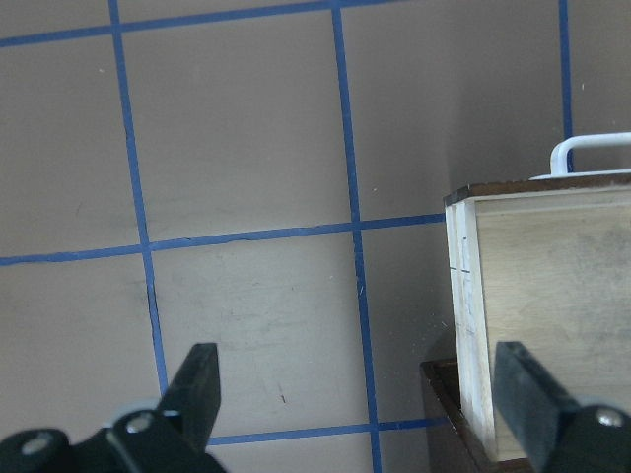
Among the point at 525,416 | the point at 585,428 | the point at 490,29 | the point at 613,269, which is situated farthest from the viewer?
the point at 490,29

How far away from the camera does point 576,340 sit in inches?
15.92

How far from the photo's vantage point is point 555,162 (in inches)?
14.57

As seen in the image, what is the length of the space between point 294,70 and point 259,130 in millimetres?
75

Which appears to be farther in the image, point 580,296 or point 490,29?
point 490,29

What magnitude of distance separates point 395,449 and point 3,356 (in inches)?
18.51

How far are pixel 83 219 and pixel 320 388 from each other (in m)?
0.332

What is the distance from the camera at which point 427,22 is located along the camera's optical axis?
0.496 meters

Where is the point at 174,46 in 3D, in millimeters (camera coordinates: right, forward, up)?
(-162, 500, 205)

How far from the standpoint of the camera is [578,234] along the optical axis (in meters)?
0.405

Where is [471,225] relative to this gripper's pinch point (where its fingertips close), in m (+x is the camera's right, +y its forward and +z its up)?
(0.104, 0.199, 0.047)

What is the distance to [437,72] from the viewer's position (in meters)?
0.500

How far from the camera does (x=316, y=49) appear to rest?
0.499 meters

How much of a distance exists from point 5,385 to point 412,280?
489 mm

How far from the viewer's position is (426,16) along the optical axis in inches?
19.49

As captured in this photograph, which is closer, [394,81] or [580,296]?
[580,296]

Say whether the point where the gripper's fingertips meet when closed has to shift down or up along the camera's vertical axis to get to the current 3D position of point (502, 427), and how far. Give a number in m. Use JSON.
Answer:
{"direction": "down", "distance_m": 0.127}

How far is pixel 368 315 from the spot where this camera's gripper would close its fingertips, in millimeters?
372

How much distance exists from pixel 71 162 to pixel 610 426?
21.75 inches

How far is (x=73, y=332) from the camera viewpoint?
53.0 centimetres

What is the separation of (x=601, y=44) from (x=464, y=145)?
0.594 ft

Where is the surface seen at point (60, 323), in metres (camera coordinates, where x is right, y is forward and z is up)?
(-0.302, 0.529, -0.102)

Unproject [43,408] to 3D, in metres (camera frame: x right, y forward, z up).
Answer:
(-0.328, 0.538, -0.203)

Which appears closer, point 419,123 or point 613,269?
point 613,269

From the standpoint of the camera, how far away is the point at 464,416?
39.9 cm

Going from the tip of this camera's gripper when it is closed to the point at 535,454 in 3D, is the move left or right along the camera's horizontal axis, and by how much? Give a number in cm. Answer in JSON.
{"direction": "right", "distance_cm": 4.1}

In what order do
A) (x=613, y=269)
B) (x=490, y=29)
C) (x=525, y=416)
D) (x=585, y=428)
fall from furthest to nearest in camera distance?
(x=490, y=29)
(x=613, y=269)
(x=525, y=416)
(x=585, y=428)
